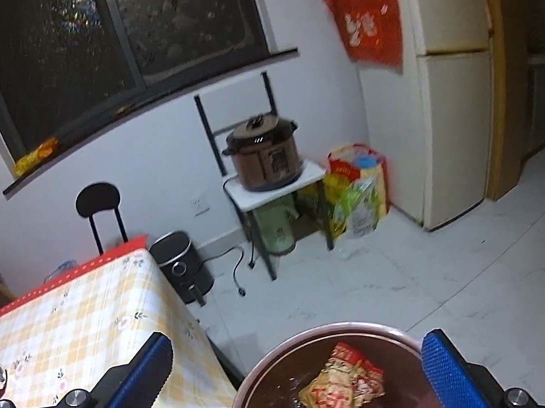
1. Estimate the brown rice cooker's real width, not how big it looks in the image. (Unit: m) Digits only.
0.26
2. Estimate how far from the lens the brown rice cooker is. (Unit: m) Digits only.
1.09
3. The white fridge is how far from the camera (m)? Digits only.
1.05
